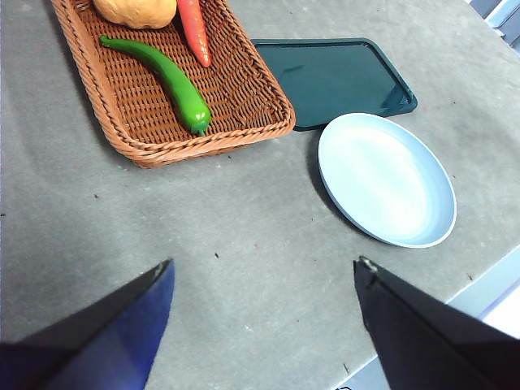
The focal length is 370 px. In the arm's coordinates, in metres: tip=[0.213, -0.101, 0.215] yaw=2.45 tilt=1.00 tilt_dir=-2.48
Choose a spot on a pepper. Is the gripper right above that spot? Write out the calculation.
Pepper: at (166, 77)
Where the gripper would land: (185, 371)
Gap right in the picture ~ -0.060 m
Gap up in the picture ~ 0.276 m
Picture right, in the arm's axes = (cos(yaw), sin(yaw)) = (cos(2.45), sin(2.45)) = (-0.770, 0.638)
Picture up, in the arm's axes = (-sin(yaw), cos(yaw)) = (-0.638, -0.770)
Move = gap right * picture right + gap up * picture up = -0.060 * (-0.770, 0.638) + 0.276 * (-0.638, -0.770) = (-0.130, -0.251) m
New position = tip + move = (0.213, -0.101) + (-0.130, -0.251) = (0.083, -0.352) m
Distance to move = sqrt((-0.130)**2 + (-0.251)**2) = 0.283 m
Lined up (within 0.02 m)? 0.283 >= 0.02, so no
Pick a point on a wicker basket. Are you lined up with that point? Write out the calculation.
Wicker basket: at (129, 142)
Where the gripper would land: (185, 371)
Gap right in the picture ~ -0.075 m
Gap up in the picture ~ 0.157 m
Picture right, in the arm's axes = (cos(yaw), sin(yaw)) = (cos(2.45), sin(2.45)) = (-0.770, 0.638)
Picture up, in the arm's axes = (-sin(yaw), cos(yaw)) = (-0.638, -0.770)
Move = gap right * picture right + gap up * picture up = -0.075 * (-0.770, 0.638) + 0.157 * (-0.638, -0.770) = (-0.042, -0.169) m
New position = tip + move = (0.213, -0.101) + (-0.042, -0.169) = (0.171, -0.270) m
Distance to move = sqrt((-0.042)**2 + (-0.169)**2) = 0.174 m
Lined up (within 0.02 m)? 0.174 >= 0.02, so no
